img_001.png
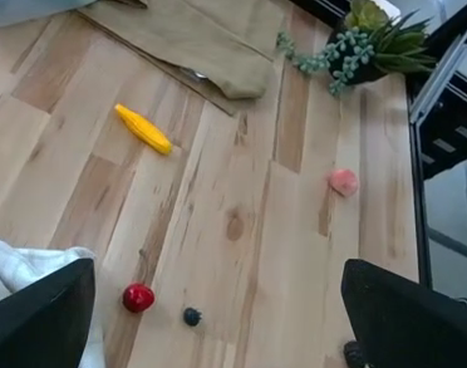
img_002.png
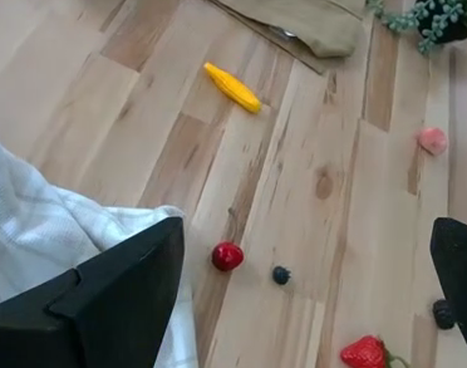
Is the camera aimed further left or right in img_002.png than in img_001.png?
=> left
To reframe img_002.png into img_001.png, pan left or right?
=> right
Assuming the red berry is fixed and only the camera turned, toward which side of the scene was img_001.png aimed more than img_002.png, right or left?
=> right
